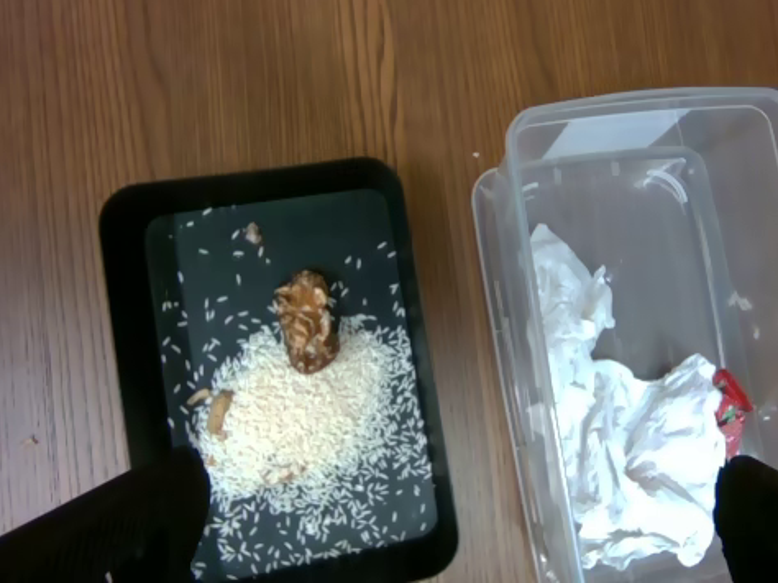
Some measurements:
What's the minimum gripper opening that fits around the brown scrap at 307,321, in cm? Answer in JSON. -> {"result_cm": 3.5}
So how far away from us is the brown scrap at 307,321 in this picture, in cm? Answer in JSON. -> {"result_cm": 35.5}
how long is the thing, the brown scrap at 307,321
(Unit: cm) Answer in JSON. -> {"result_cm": 6.5}
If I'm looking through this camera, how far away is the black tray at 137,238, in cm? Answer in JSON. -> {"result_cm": 35.3}
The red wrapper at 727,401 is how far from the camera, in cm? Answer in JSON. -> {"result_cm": 36.2}
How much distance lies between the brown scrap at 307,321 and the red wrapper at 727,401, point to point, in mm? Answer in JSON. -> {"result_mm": 289}
